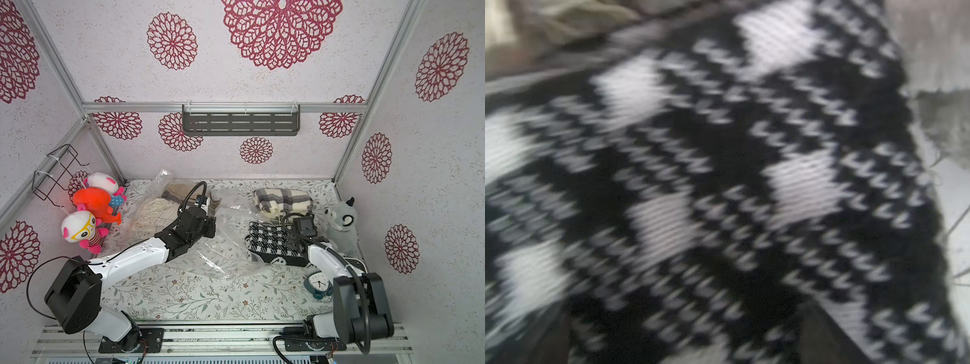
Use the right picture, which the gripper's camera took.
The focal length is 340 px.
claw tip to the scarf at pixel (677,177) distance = 0.039 meters
